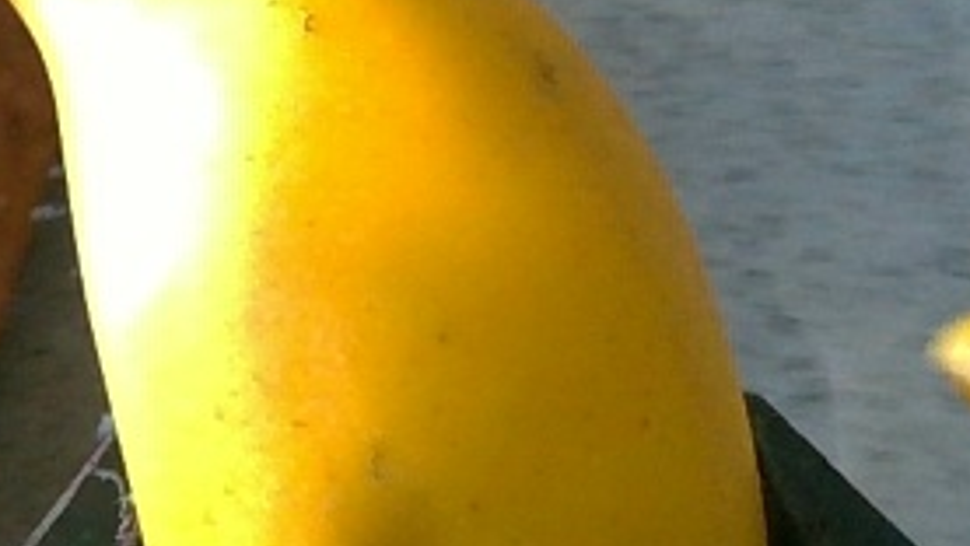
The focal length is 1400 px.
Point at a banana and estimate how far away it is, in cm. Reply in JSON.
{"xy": [411, 344], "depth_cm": 7.1}
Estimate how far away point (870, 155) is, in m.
0.234
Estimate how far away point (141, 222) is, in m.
0.079
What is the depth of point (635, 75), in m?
0.259
